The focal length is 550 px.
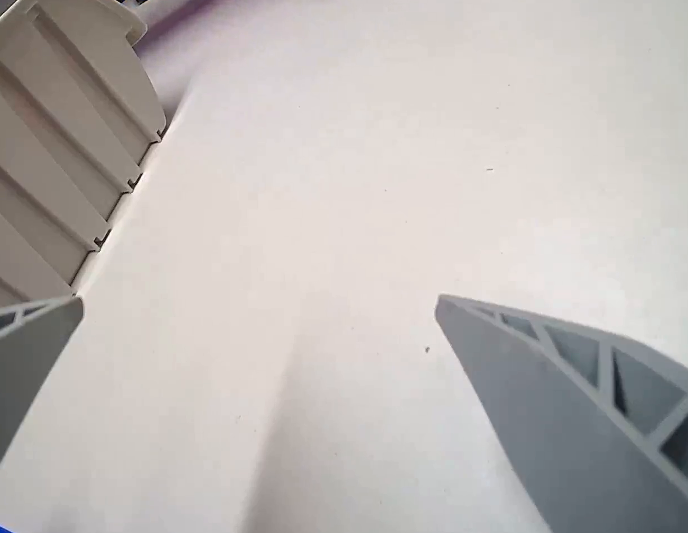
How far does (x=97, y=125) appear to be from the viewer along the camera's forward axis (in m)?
0.295

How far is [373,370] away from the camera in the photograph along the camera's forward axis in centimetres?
17.8

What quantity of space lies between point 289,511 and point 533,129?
5.98 inches

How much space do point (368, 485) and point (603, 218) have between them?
103mm

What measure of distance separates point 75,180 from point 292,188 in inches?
5.16

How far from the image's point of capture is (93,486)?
7.92 inches

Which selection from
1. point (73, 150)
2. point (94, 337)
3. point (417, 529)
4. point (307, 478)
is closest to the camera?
point (417, 529)

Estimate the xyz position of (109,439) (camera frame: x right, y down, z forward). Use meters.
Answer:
(-0.090, 0.070, 0.211)

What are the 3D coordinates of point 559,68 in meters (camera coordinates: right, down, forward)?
(0.087, -0.076, 0.213)

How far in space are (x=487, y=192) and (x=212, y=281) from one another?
0.119 metres

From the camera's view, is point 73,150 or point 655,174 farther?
point 73,150

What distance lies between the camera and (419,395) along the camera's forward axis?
0.167 metres

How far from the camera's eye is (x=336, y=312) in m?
0.197

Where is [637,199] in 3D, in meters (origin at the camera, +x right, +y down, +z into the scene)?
(0.089, -0.019, 0.168)

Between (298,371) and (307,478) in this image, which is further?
(298,371)

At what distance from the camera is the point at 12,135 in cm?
24.2

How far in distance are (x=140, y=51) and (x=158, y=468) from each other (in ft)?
1.387

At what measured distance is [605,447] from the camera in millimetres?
75

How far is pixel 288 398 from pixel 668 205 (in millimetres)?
130

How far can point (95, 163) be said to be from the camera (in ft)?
0.962

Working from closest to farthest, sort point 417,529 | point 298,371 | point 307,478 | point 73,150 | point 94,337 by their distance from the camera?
1. point 417,529
2. point 307,478
3. point 298,371
4. point 94,337
5. point 73,150

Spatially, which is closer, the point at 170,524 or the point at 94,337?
the point at 170,524

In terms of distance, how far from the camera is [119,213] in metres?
0.311
